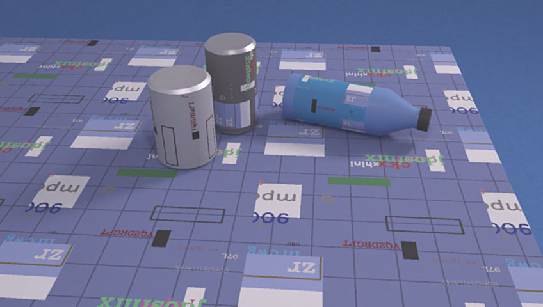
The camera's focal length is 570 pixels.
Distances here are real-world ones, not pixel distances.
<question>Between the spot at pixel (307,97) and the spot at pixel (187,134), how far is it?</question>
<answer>17.5 cm.</answer>
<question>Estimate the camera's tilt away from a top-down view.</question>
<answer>57 deg.</answer>
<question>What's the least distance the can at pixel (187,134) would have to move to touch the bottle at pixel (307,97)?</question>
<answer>10.3 cm.</answer>
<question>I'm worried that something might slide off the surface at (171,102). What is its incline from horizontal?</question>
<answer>90 deg.</answer>
